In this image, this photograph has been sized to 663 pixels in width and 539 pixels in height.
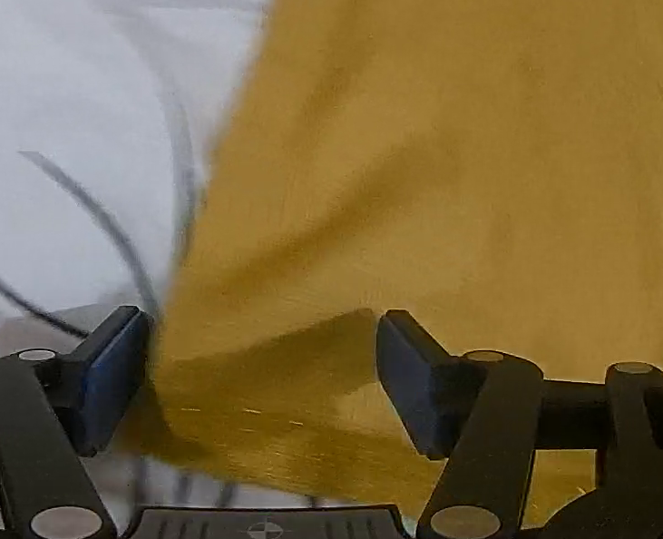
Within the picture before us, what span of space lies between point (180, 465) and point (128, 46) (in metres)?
0.10

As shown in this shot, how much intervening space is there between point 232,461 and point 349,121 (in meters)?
0.10

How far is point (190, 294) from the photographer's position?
14.1 cm

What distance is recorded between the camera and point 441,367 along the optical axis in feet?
0.36

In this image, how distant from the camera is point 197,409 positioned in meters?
0.14

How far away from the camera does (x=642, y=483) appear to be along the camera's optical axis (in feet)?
0.23

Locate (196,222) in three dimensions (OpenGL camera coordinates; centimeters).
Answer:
(-3.0, 1.0, -14.9)

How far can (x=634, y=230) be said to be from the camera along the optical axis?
22.2 cm

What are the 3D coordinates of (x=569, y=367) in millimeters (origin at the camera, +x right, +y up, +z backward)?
(67, -29, -181)

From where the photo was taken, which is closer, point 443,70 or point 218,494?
point 218,494

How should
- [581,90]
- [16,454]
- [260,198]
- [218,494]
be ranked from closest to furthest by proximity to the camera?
[16,454] < [218,494] < [260,198] < [581,90]

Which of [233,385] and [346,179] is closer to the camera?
[233,385]

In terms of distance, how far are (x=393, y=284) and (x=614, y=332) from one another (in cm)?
8.1

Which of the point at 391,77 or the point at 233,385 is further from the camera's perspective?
the point at 391,77

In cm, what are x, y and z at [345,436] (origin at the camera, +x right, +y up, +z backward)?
(0.3, -3.7, -14.6)

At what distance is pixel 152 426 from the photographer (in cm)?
13.1

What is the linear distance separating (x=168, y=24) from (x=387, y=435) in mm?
119

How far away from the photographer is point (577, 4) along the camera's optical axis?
0.28 m

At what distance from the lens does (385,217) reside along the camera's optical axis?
17.3 centimetres

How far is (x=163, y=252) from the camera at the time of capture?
0.14 metres

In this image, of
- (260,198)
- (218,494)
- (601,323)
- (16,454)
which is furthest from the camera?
(601,323)

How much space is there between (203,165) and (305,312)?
0.137 feet

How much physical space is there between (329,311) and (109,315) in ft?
0.16
